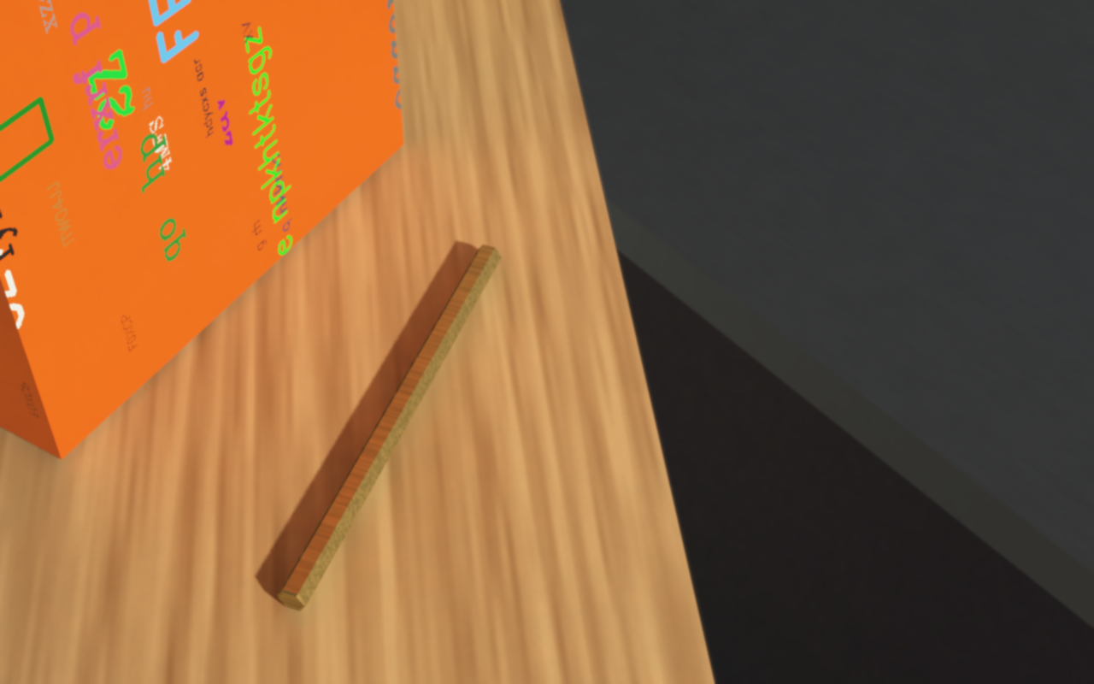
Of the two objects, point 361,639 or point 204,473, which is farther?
point 204,473

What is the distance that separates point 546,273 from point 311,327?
0.145ft

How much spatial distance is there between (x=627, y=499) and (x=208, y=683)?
70 mm

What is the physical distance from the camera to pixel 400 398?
25.6 cm

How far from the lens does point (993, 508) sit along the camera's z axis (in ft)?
1.967

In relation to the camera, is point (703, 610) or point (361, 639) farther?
point (703, 610)

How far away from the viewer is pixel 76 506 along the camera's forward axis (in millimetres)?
245

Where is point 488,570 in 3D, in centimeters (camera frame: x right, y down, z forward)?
(-0.9, 3.5, 23.7)

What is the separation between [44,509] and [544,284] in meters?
0.095

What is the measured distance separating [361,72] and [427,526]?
91mm

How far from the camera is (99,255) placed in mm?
240

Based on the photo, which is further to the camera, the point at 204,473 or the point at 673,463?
the point at 673,463

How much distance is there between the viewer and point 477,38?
1.104 ft

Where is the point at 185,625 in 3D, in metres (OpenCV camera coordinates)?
(-0.054, 0.042, 0.230)

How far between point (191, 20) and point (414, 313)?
67mm

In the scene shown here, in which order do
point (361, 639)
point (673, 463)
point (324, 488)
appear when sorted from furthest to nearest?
1. point (673, 463)
2. point (324, 488)
3. point (361, 639)

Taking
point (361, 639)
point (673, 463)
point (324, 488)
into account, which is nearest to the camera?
point (361, 639)

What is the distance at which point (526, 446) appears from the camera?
0.835 ft

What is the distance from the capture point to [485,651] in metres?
0.227

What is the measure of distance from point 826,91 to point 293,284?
1952 mm

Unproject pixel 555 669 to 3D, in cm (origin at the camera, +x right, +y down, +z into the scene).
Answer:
(0.1, 4.8, 22.5)

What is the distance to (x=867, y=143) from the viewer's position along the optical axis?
6.805ft

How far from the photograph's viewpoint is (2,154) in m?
0.213
